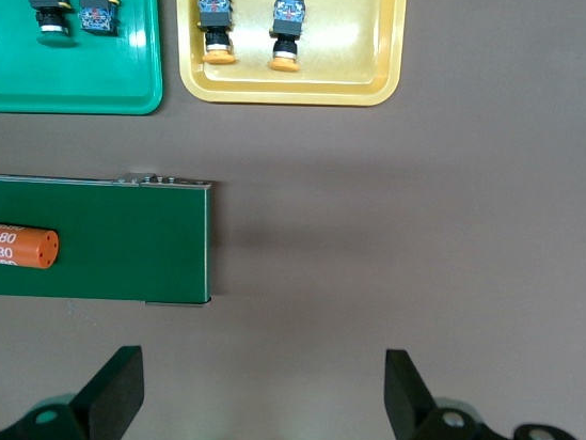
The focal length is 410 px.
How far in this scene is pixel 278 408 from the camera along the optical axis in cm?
66.8

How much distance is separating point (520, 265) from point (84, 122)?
0.637m

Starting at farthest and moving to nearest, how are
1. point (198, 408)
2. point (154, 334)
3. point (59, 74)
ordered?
point (198, 408), point (154, 334), point (59, 74)

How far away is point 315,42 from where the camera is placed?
1.665 ft

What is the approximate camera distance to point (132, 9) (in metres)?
0.492

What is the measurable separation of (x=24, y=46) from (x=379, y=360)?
2.139 feet

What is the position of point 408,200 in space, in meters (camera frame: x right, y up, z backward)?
(0.159, 0.028, -0.569)

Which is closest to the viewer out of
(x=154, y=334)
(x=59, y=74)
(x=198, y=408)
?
(x=59, y=74)

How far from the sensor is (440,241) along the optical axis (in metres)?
0.588

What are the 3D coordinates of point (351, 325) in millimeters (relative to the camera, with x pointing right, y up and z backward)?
(88, -158, -625)

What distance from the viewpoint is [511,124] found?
1.776 ft

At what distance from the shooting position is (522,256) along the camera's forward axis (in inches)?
23.51

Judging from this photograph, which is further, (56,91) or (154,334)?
(154,334)

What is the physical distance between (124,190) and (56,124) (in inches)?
5.81

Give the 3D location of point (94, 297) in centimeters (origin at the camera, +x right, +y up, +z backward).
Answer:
(-25.2, -9.8, -52.6)

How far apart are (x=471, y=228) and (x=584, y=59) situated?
10.15 inches

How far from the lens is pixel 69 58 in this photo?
50.7 centimetres

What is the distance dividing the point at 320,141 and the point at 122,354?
0.439 m

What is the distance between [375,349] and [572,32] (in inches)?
20.01

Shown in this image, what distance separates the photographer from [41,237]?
0.480 metres

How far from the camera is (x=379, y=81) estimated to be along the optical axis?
51.0 centimetres

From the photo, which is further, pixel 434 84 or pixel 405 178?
pixel 405 178

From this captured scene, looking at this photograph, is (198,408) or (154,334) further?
(198,408)
